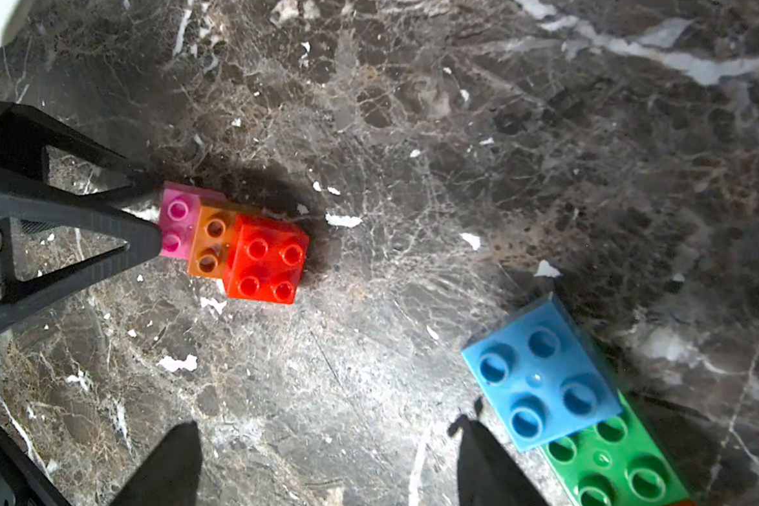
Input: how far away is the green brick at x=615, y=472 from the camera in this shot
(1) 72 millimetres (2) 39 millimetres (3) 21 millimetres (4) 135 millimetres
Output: 4
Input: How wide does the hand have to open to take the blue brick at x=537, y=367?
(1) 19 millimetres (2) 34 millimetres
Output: 2
